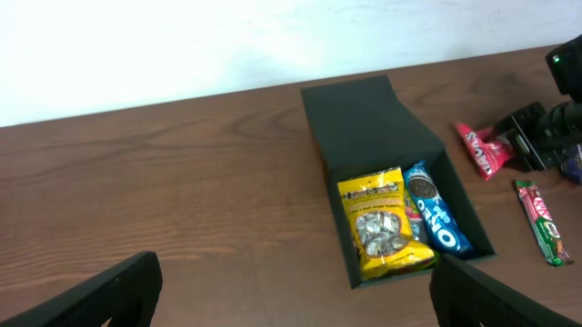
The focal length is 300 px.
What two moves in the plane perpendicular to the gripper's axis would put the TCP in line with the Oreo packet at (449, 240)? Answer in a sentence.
In the gripper's frame, pointing the fingers straight at the Oreo packet at (449, 240) calls for a shift of 24.2 centimetres right and 23.5 centimetres down.
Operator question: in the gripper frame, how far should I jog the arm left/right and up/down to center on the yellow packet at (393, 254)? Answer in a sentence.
In gripper coordinates, pointing the fingers straight at the yellow packet at (393, 254) calls for a shift of 14.4 centimetres right and 23.3 centimetres down.
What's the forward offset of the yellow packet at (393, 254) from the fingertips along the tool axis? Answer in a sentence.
The along-axis distance from the fingertips to the yellow packet at (393, 254) works out to 25.3 centimetres.
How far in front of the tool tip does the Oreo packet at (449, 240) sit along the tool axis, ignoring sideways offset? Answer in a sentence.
Only counting the approach direction, the Oreo packet at (449, 240) is forward of the fingertip plane by 28.6 centimetres.
